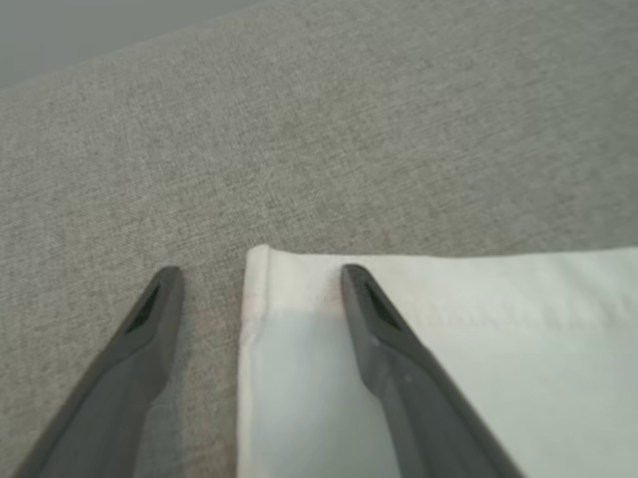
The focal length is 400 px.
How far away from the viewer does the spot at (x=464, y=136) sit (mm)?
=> I'd say 120 millimetres.
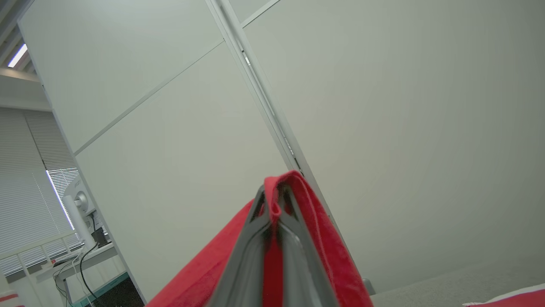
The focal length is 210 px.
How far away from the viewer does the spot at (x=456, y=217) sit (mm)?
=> I'd say 625 millimetres.
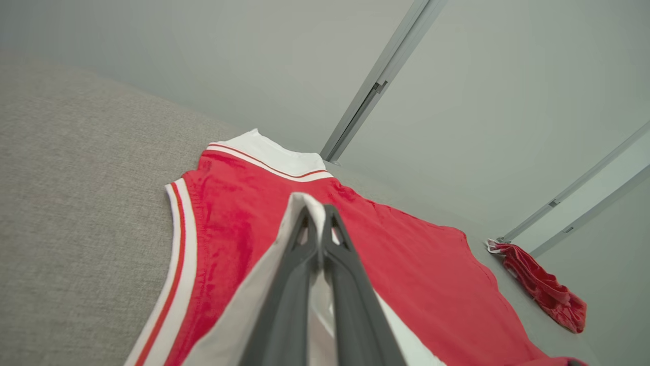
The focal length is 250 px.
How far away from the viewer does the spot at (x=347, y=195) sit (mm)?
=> I'd say 321 millimetres.
